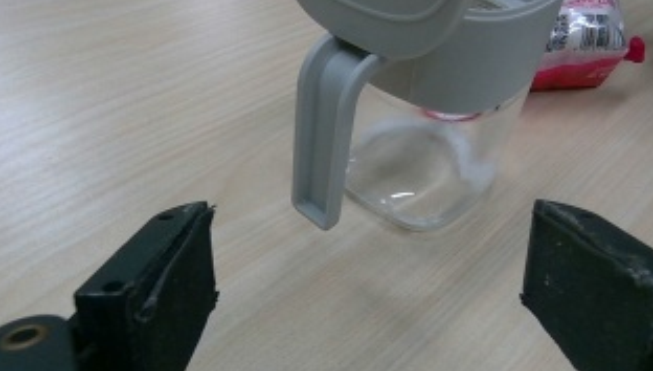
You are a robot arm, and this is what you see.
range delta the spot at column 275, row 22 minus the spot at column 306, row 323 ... 19 cm
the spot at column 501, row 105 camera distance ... 17 cm
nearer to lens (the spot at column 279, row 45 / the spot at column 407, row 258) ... the spot at column 407, row 258
